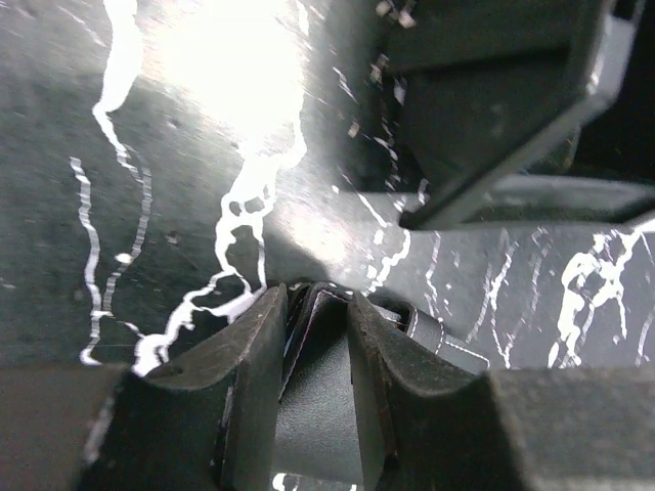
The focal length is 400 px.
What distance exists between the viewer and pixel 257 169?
0.133 meters

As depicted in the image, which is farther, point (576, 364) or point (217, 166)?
point (576, 364)

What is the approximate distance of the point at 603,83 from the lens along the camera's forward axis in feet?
0.251

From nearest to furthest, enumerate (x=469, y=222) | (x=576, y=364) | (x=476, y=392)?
1. (x=476, y=392)
2. (x=469, y=222)
3. (x=576, y=364)

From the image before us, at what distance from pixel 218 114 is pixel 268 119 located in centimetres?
1.6

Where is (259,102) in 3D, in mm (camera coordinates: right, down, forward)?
(-19, -46, 127)

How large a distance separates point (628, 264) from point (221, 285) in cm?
24.0

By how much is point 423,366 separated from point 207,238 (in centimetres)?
8.4

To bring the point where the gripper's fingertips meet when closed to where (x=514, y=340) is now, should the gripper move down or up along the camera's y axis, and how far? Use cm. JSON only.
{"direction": "down", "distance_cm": 3.0}

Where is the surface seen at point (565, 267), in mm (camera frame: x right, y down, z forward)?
(132, 10, 214)

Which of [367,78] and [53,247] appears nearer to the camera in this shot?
[53,247]

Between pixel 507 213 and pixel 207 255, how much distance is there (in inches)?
4.05

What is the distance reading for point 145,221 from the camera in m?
0.124

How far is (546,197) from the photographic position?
13.5cm

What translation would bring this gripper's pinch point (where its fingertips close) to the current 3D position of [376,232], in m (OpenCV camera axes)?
(0.024, -0.025, 0.010)

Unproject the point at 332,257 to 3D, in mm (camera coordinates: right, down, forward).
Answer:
(5, 3, 154)

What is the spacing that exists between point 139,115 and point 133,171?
16 mm

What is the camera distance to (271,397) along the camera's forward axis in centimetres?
10.6

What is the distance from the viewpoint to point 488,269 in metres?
0.190

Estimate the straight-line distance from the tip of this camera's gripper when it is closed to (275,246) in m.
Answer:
0.025

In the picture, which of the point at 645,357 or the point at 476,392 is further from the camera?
the point at 645,357

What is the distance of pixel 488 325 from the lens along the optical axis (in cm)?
20.2

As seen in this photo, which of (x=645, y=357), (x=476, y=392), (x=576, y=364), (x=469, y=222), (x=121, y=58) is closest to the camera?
(x=476, y=392)

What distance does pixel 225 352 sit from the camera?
0.086 metres

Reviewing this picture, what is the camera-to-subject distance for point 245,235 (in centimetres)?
13.8

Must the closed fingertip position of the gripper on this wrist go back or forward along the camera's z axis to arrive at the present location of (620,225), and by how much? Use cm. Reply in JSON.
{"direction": "forward", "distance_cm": 1.9}

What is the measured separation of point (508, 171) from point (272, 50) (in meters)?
0.079
